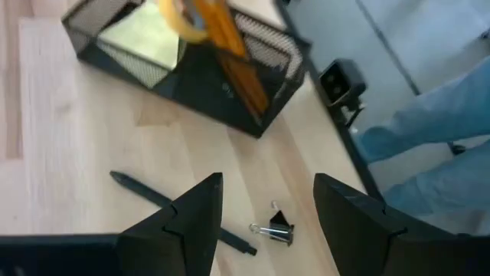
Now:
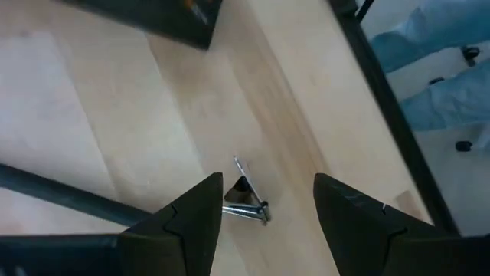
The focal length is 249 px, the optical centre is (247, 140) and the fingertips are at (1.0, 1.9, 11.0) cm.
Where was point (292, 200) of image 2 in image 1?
[306, 234]
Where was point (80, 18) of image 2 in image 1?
[194, 117]
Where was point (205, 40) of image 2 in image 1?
[258, 134]
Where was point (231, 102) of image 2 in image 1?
[270, 169]
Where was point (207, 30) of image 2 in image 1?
[260, 129]
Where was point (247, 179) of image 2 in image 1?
[281, 211]
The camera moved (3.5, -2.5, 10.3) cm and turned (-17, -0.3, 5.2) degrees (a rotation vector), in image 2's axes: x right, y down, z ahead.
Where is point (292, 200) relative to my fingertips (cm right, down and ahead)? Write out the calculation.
In image 1: (306, 234)
Lens distortion: small
Corrected for the turn = (306, 234) rotated by (17, 0.3, -5.2) degrees = (308, 151)
Disparity in y = 151 - 200 = -49 px
Pixels from centre = 151 - 140 = 11 px
Depth = (focal length · move down - pixels from centre · move ahead) / disparity = (249 · (-2.5) - 11 · 10.3) / (-49) = (-622.5 - 113.3) / (-49) = -735.8 / (-49) = 15.0 cm
Right of the camera = (x - centre x) · depth / focal length = (292 - 247) · 15.0 / 249 = 2.7 cm
Down from the camera = (y - centre y) · depth / focal length = (200 - 140) · 15.0 / 249 = 3.6 cm
From the fingertips = (right, down, depth) - fingertips = (2.7, 3.6, 15.0) - (1.0, 1.9, 11.0) = (1.7, 1.7, 4.0) cm
Between the fingers? no
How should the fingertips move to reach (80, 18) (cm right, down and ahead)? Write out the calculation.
In image 1: (194, 117)
Lens distortion: small
Corrected for the turn = (194, 117) rotated by (17, 0.3, -5.2) degrees = (186, 44)
Disparity in x = 186 - 80 = 106 px
Pixels from centre = 186 - 247 = -61 px
Depth = (focal length · move right - pixels from centre · move ahead) / disparity = (249 · 3.5 - (-61) · 10.3) / 106 = (871.5 - (-628.3)) / 106 = 1499.8 / 106 = 14.1 cm
Right of the camera = (x - centre x) · depth / focal length = (80 - 247) · 14.1 / 249 = -9.5 cm
Down from the camera = (y - centre y) · depth / focal length = (18 - 140) · 14.1 / 249 = -6.9 cm
From the fingertips = (right, down, depth) - fingertips = (-9.5, -6.9, 14.1) - (1.0, 1.9, 11.0) = (-10.5, -8.8, 3.1) cm
Between the fingers? no
